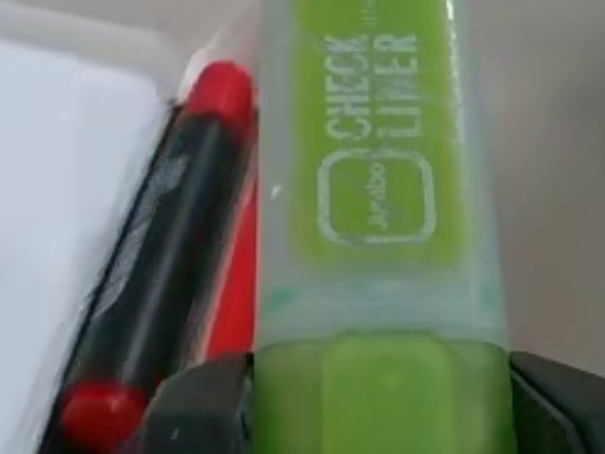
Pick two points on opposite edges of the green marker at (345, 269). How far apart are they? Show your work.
True span ≈ 2.3 cm
Opposite edges: (262, 269), (496, 269)
Span in pixels = 496 - 262 = 234 px
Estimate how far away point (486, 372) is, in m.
0.090
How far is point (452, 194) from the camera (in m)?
0.098
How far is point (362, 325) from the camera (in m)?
0.091
